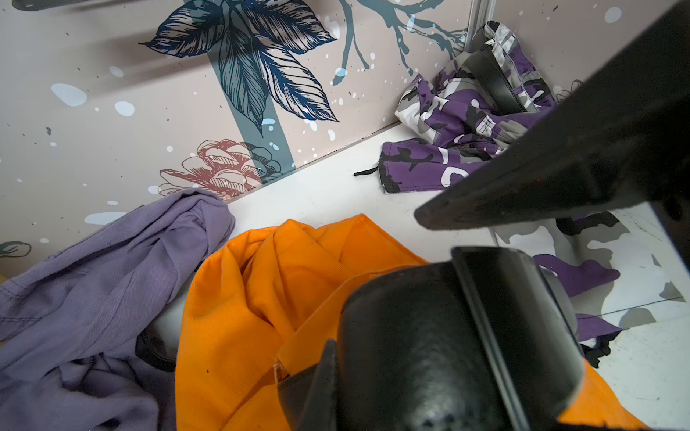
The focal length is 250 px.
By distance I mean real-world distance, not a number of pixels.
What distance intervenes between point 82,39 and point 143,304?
1.160 ft

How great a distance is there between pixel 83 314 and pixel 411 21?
74.9 cm

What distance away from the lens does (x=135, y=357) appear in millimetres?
302

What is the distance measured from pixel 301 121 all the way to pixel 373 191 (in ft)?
0.762

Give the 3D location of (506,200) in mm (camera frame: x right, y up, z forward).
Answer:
(50, 5, 77)

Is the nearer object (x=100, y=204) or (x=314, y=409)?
(x=314, y=409)

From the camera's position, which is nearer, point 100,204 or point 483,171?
point 483,171

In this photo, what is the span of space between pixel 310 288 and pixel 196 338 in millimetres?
118

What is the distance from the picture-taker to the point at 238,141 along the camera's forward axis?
51.5cm

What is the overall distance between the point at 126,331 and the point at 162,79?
1.176 feet

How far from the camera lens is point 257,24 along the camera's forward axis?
430 mm

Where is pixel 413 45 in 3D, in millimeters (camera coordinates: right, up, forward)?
(171, 398, 609)

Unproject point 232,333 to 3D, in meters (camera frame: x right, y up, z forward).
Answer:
(-0.105, -0.102, 0.233)

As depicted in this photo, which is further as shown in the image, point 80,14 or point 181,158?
point 181,158

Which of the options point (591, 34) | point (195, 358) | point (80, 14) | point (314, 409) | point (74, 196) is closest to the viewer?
point (314, 409)

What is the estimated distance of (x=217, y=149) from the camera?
0.501 m

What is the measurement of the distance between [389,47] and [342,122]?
195mm

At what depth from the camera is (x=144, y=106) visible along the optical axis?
408 millimetres

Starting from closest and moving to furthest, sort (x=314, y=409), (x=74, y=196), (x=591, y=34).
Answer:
(x=314, y=409) → (x=74, y=196) → (x=591, y=34)

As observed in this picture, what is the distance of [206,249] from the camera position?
0.368 metres

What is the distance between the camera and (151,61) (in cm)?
38.4

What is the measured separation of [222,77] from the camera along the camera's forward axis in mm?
444

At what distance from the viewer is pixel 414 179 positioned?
48.9 centimetres
